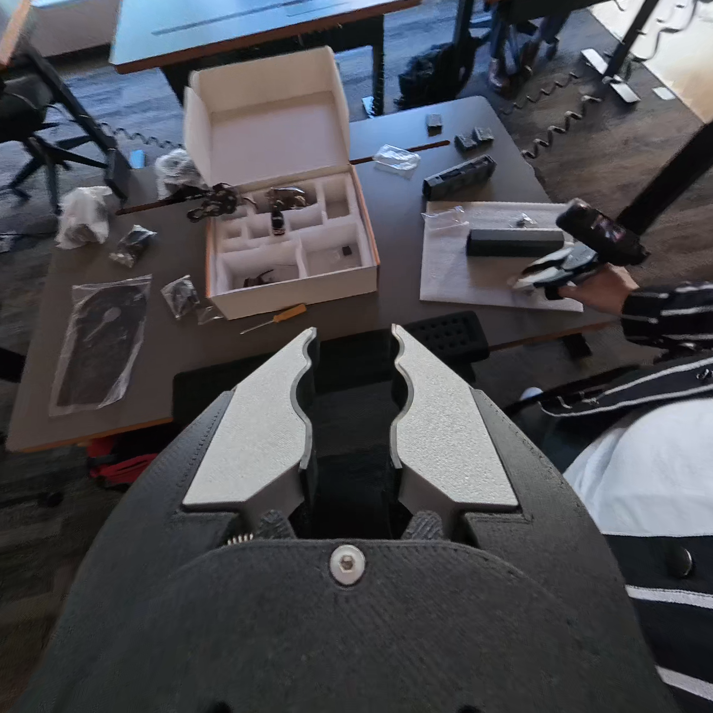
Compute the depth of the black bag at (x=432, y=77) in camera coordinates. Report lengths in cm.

Estimated at 171.7 cm.

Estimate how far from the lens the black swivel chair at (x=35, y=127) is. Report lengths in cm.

I'd estimate 146.4 cm.

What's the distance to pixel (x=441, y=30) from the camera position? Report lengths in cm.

It's about 224.4 cm away.

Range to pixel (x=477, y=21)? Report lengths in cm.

About 203.0 cm from the camera.

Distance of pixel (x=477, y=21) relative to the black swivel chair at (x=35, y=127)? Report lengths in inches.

The distance is about 106.8 in.

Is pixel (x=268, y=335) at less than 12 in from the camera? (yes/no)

no

